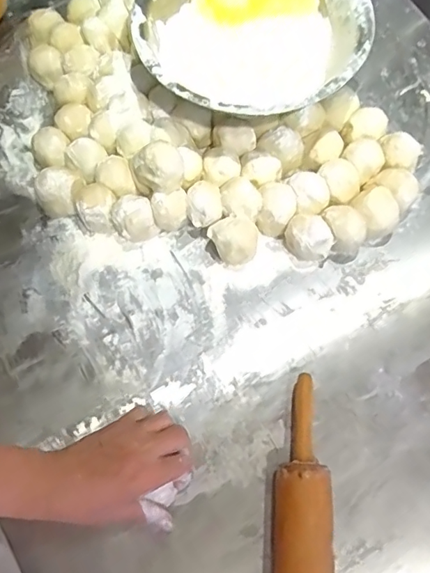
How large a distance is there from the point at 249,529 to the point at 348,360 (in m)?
0.208

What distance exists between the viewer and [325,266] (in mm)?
606

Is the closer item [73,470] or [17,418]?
[73,470]

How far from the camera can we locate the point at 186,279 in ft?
1.977

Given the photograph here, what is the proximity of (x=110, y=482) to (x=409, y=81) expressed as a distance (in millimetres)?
659

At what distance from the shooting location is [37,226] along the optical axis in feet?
2.049

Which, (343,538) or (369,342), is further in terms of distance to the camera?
(369,342)

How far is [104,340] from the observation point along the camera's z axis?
1.889 feet

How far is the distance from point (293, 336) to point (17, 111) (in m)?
0.497

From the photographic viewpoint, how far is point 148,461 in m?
0.465

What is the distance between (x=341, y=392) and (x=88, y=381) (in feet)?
0.934

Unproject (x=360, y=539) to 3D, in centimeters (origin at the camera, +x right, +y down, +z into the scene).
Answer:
(14.5, 25.2, 50.8)

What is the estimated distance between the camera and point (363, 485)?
1.726 ft

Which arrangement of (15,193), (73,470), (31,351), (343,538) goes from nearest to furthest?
(73,470), (343,538), (31,351), (15,193)

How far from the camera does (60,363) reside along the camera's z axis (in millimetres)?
567

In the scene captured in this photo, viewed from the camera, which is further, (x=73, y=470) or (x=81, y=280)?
(x=81, y=280)

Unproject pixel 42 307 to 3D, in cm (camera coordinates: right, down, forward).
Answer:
(-20.7, 2.5, 59.3)

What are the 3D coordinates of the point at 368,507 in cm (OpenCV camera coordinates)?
(15.7, 22.5, 52.0)

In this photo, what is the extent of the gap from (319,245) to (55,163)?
0.346 metres

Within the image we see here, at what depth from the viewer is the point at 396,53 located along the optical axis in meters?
0.727

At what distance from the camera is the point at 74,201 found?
0.602m

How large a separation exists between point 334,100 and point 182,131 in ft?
0.660

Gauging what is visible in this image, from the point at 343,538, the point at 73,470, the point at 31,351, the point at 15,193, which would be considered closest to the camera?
the point at 73,470
